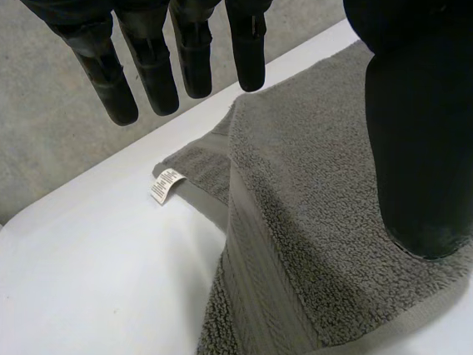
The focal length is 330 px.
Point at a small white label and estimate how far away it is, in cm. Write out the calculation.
Pixel: (169, 177)
Endpoints: (154, 197), (176, 171)
Apparent size = √((176 - 154)² + (197 - 171)²) = 34 px
Physical size ≈ 4.0 cm
Depth = focal length × physical size / apparent size = 330 × 4.0 / 34 = 38.8 cm
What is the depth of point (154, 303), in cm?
24.2
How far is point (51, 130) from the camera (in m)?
0.58
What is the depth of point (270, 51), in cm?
68.2
